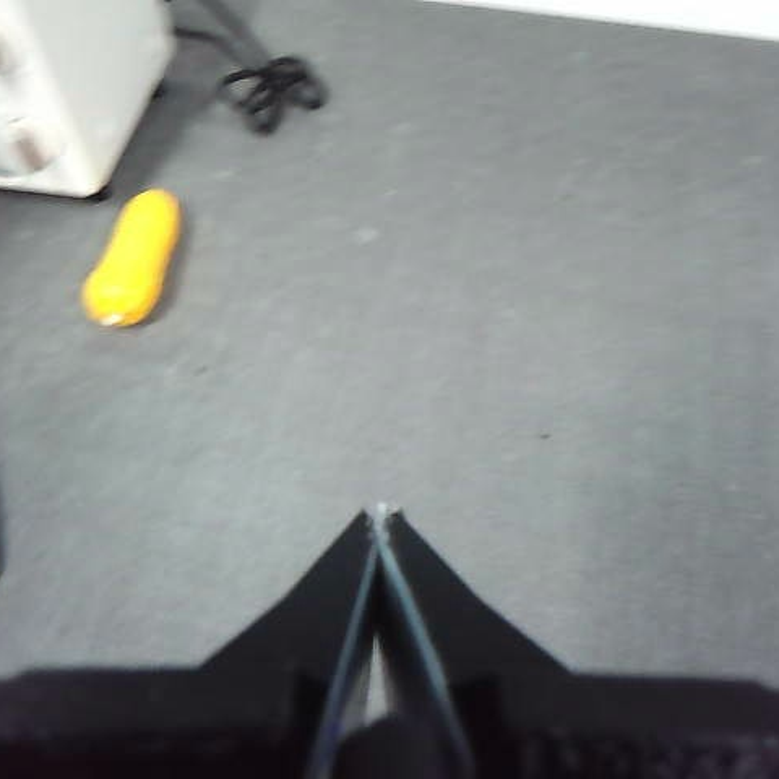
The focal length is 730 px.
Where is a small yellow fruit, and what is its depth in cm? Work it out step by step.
Position in the image: (120, 291)
Edges: (107, 244), (164, 273)
Apparent size = sqrt((164 - 107)^2 + (273 - 244)^2) = 64 px
Actual size: about 4.5 cm
Depth = focal length * actual size / apparent size = 730 * 4.5 / 64 = 51.3 cm
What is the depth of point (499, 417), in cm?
50.9
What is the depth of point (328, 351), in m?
0.54
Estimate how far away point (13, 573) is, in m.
0.44
